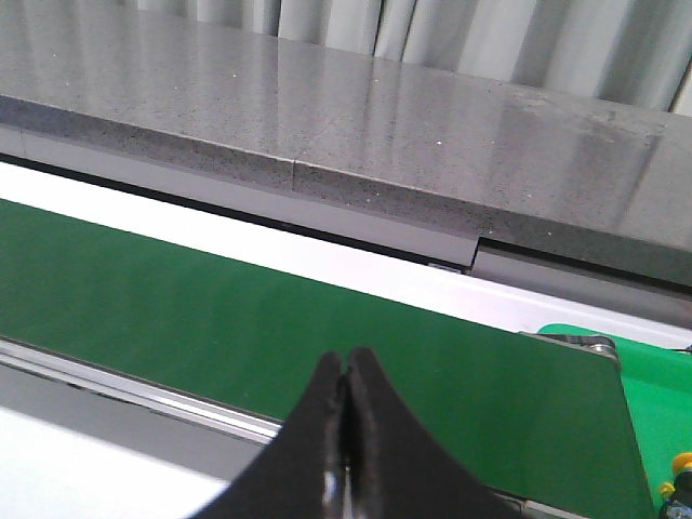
[request] Of pixel (597, 487) and pixel (181, 114), which has the smaller depth? Use a full sentence.
[reply] From the camera's viewpoint, the closer of pixel (597, 487) and pixel (181, 114) is pixel (597, 487).
[request] Does pixel (403, 468) sit beyond the 10 cm mark from the camera?
[reply] No
[request] Can you tell how far pixel (235, 428) is from the camera? Use a full sentence.
[reply] In this image, the depth of pixel (235, 428) is roughly 33.1 cm.
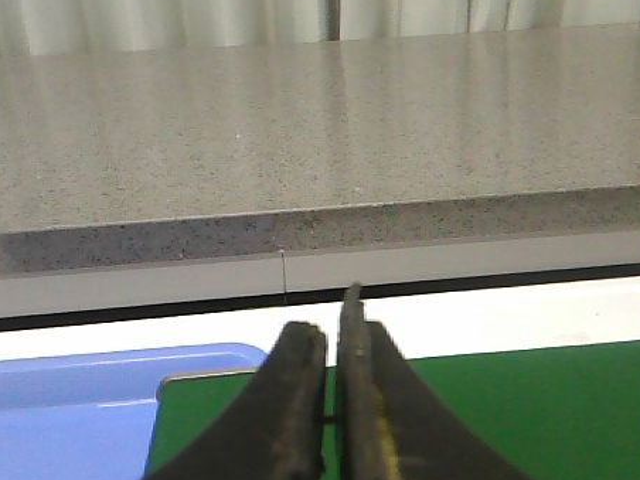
[request] Of pixel (40, 24) and pixel (313, 317), which has the smaller depth? Use a full sentence.
[reply] From the camera's viewpoint, the closer of pixel (40, 24) and pixel (313, 317) is pixel (313, 317).
[request] Does pixel (361, 367) sit beyond the 25 cm mark from the camera?
[reply] No
[request] Can you tell how far pixel (432, 283) is from the camera? Use a full sentence.
[reply] In this image, the depth of pixel (432, 283) is roughly 62.5 cm.
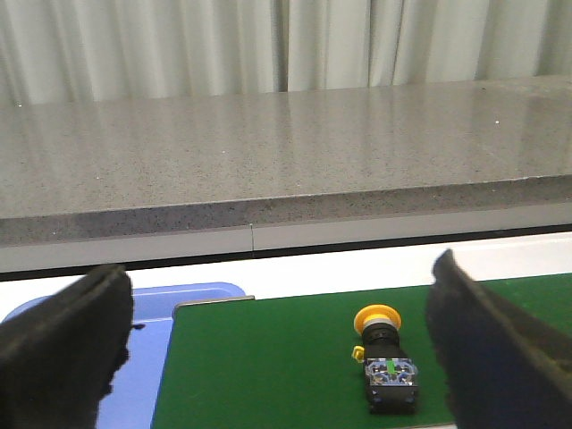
[request] Of pixel (282, 319) and pixel (69, 373), which has the smaller depth? Use a full sentence.
[reply] From the camera's viewpoint, the closer of pixel (282, 319) and pixel (69, 373) is pixel (69, 373).
[request] Does pixel (518, 205) sit beyond the 33 cm mark from the camera?
[reply] Yes
[request] Can you tell how far pixel (45, 284) is from the camera? Use a full sentence.
[reply] In this image, the depth of pixel (45, 284) is roughly 58.4 cm.
